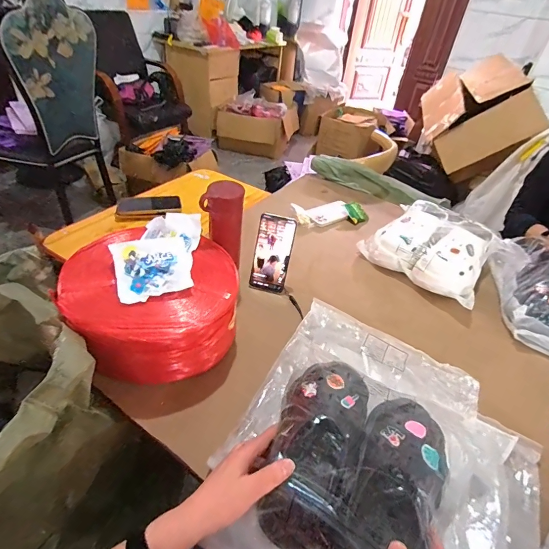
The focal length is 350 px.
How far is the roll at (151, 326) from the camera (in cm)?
58.9
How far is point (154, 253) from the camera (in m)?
0.570
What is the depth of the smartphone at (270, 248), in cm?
71.7
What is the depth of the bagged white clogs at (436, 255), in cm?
85.7
